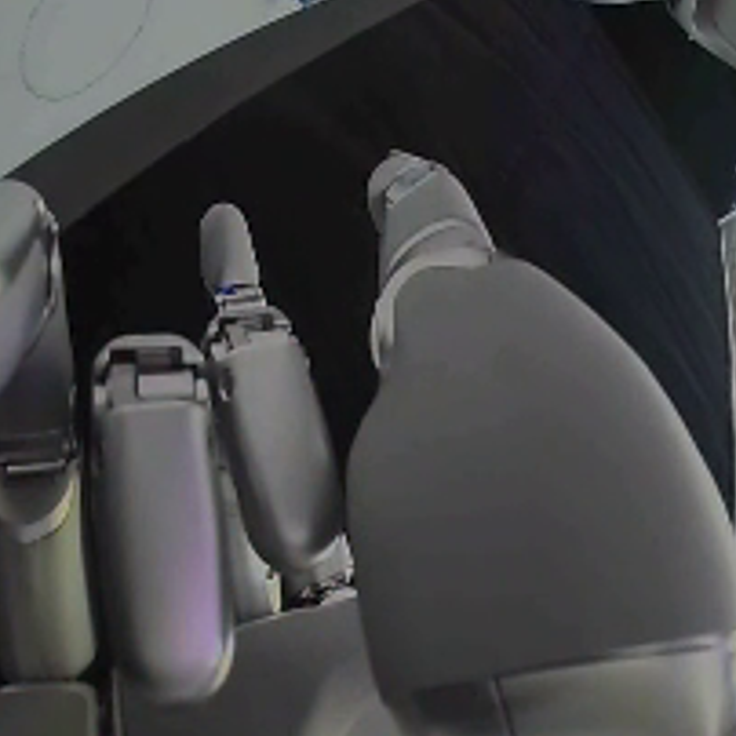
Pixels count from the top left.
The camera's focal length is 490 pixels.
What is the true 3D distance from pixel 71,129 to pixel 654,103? Roughly 2.55 metres.
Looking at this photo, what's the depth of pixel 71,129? Roughly 0.20 metres.
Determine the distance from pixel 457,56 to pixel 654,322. Roughly 0.99 metres.
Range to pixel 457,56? Roughly 1.19 metres.
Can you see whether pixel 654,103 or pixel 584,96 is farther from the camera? Pixel 654,103.
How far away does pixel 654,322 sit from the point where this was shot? Roughly 1.53 metres.
